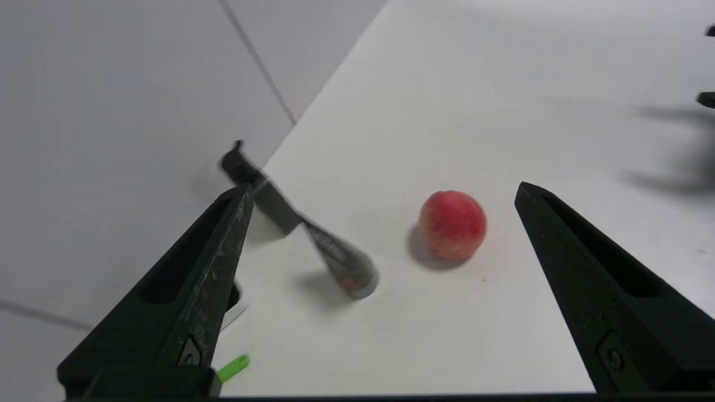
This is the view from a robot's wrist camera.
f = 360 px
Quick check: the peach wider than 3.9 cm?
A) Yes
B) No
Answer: A) Yes
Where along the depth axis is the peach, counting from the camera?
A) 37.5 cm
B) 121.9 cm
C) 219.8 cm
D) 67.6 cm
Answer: A) 37.5 cm
